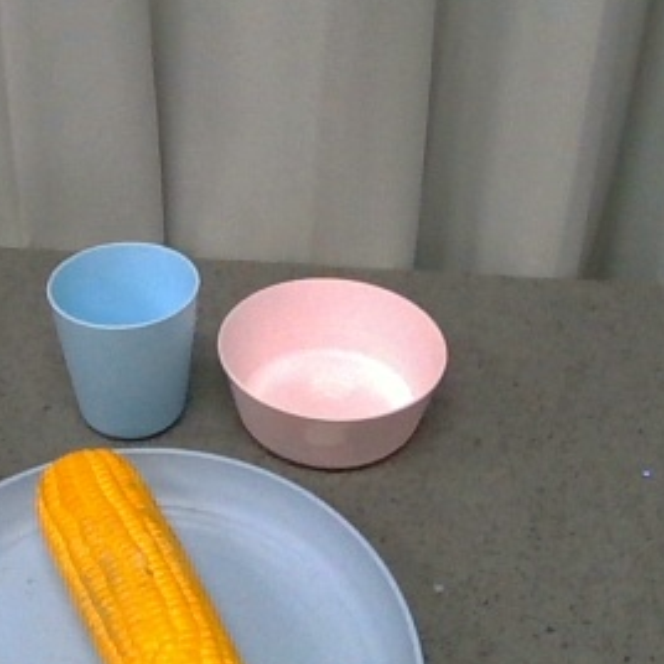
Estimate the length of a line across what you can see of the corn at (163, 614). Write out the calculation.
Real span: about 4.6 cm
Endpoints: (98, 649), (205, 592)
Span in pixels = sqrt((205 - 98)^2 + (649 - 592)^2) = 121 px
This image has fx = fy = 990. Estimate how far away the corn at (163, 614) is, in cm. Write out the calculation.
Distance from the camera = focal length * real span / span in pixels = 990 * 4.6 / 121 = 37.6 cm
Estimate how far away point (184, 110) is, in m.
0.642
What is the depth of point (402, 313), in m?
0.555
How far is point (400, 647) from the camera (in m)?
0.388
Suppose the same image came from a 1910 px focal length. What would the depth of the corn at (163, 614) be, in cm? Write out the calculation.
Distance from the camera = focal length * real span / span in pixels = 1910 * 4.6 / 121 = 72.6 cm
